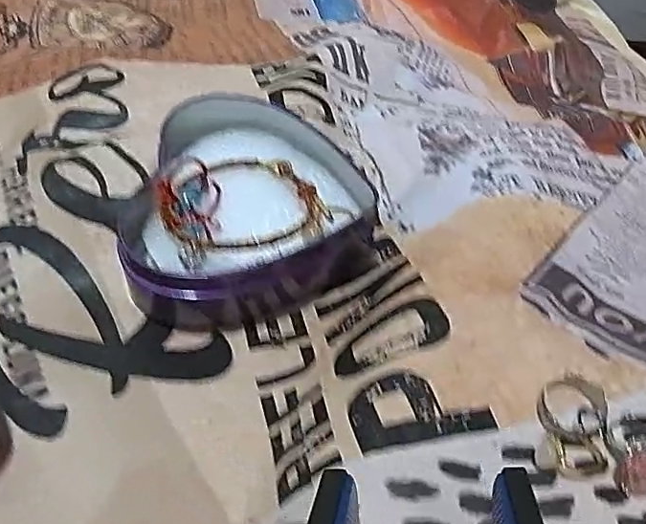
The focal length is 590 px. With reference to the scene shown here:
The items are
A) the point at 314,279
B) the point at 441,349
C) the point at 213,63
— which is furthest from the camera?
the point at 213,63

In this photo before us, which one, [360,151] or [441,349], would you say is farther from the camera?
[360,151]

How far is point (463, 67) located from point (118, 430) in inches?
15.18

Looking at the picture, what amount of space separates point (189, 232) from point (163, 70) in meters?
0.19

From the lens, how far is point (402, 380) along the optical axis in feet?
0.56

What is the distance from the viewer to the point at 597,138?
1.150 feet

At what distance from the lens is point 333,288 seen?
0.785 feet

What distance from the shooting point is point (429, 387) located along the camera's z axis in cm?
16.7

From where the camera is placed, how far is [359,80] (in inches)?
14.48

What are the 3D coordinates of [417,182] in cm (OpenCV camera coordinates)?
(4.6, -4.0, 28.6)

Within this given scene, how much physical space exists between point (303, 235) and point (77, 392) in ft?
0.33

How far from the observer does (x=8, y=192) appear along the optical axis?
0.813 ft

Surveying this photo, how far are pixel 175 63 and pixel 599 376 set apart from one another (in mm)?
331

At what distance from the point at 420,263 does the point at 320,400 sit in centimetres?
7.0

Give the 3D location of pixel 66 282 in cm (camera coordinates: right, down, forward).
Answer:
(-10.7, 0.6, 22.9)

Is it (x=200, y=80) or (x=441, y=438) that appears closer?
(x=441, y=438)

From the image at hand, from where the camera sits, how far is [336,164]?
24.6cm

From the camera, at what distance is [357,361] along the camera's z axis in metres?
0.19

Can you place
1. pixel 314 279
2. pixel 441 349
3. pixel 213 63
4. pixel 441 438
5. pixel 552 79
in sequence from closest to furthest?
pixel 441 438, pixel 441 349, pixel 314 279, pixel 213 63, pixel 552 79

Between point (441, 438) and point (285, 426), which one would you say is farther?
point (285, 426)

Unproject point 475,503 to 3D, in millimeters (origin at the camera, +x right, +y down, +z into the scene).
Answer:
(38, 62, 138)

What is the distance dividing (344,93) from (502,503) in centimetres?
29.3

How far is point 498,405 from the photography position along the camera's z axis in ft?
0.54
